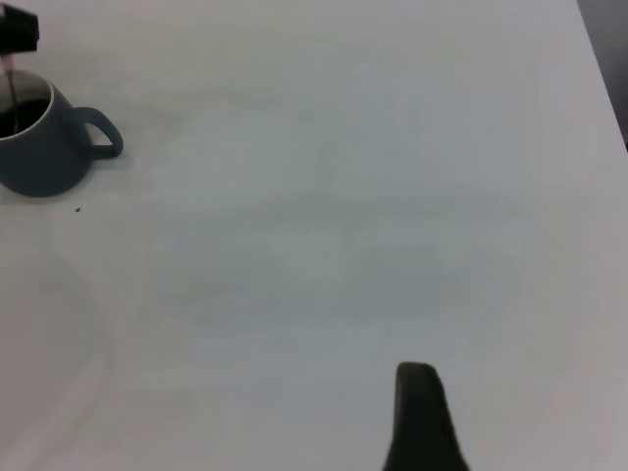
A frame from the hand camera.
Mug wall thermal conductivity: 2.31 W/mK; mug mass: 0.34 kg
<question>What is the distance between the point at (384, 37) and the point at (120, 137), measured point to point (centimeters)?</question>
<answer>approx 30.3 cm</answer>
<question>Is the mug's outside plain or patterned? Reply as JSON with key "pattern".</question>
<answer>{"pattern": "plain"}</answer>
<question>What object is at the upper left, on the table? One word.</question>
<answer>Mug</answer>
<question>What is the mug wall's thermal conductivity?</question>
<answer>2.31 W/mK</answer>
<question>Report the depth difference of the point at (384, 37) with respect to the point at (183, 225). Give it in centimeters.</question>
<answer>It's 11.2 cm farther away.</answer>
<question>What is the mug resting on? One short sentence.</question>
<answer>The mug is resting on a pale, smooth surface.</answer>
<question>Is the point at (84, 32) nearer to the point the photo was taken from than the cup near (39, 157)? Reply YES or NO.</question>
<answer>NO</answer>
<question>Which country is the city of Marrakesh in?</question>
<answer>Morocco</answer>
